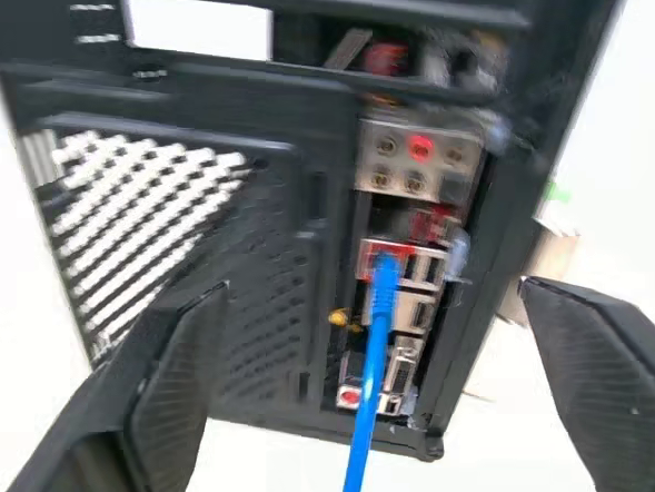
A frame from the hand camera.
**Which of these two is further from the camera: point <467, 361>, point <81, 58>?**
point <467, 361>

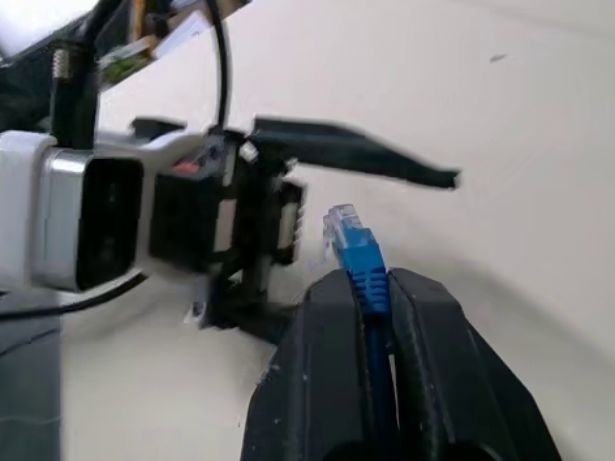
**Which of these two is further from the camera: point <417, 339>, point <594, 388>?**
point <594, 388>

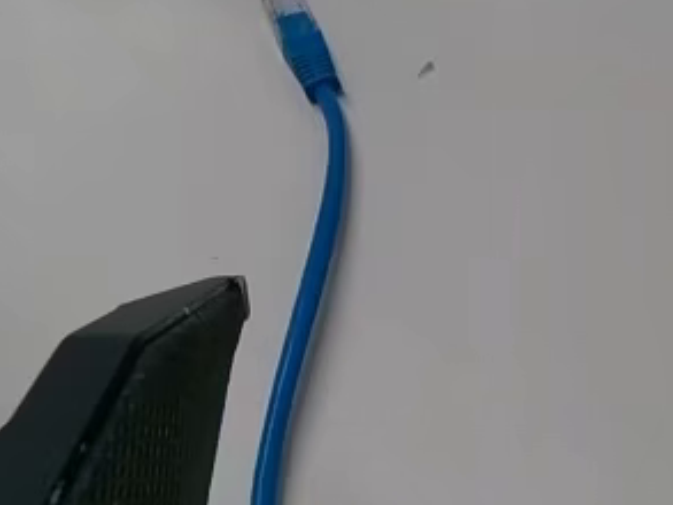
**Which of these two is further from the camera: point <90, 389>, point <343, 228>?**
point <343, 228>

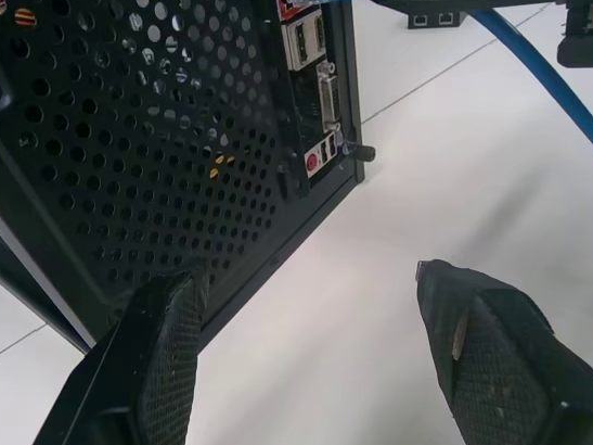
**Which of these two is further from the camera: point <348, 296>, point <503, 381>?**
point <348, 296>

